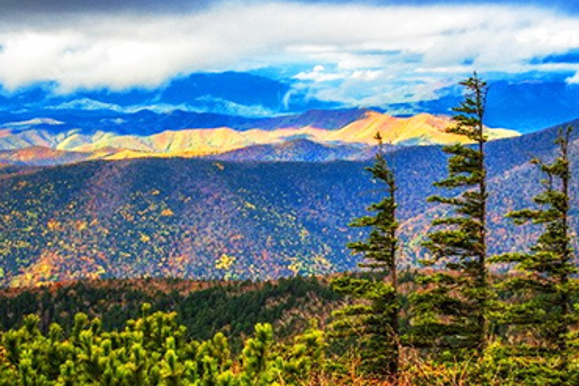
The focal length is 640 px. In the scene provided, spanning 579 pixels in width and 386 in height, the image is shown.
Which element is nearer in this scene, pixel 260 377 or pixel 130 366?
pixel 130 366

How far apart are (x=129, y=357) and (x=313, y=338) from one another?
10.9 meters

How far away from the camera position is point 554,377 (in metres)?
25.3

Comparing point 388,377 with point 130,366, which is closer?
point 130,366

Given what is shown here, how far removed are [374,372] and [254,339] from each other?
9.00 m

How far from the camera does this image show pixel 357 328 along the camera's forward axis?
31.7 meters

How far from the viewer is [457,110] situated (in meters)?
31.0

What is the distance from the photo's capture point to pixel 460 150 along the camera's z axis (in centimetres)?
2912

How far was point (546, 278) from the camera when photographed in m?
29.3

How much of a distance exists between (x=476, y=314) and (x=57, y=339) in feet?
60.9

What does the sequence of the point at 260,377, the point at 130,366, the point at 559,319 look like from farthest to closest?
the point at 559,319 → the point at 260,377 → the point at 130,366

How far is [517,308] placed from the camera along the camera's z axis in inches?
1112

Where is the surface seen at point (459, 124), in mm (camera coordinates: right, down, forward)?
(8045, -3227, 29445)

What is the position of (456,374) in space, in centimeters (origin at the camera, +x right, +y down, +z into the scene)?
(722, 789, 2683)

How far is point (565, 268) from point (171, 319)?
58.5ft

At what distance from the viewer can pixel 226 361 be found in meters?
26.7

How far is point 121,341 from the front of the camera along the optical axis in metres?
25.0

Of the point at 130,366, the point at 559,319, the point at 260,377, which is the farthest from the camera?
the point at 559,319

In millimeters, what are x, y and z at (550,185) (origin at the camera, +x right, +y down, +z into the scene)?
(12328, -341, 28898)

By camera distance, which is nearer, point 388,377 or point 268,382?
point 268,382

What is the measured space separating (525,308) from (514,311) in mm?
549

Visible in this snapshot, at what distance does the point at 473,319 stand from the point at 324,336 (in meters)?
7.55

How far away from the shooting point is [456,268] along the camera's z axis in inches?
1203
